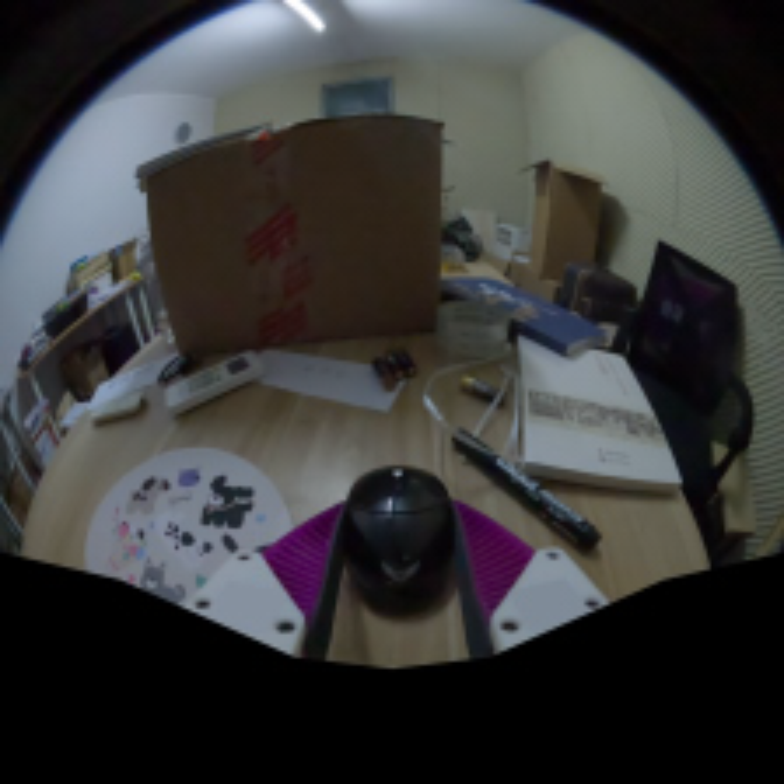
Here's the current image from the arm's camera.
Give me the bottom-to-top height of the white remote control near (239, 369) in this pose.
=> 1.9 centimetres
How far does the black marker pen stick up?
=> 1.6 centimetres
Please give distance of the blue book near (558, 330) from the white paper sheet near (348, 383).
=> 30.3 centimetres
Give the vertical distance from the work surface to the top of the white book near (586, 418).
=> 1.8 centimetres
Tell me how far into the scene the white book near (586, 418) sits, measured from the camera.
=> 25.3 centimetres
